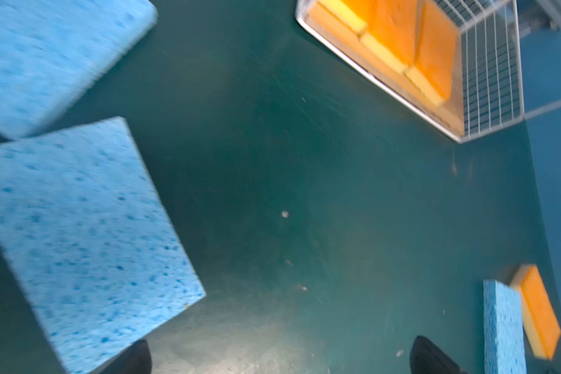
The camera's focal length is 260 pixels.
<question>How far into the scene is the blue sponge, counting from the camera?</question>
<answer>approximately 14 cm</answer>
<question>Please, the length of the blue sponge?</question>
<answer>approximately 12 cm</answer>
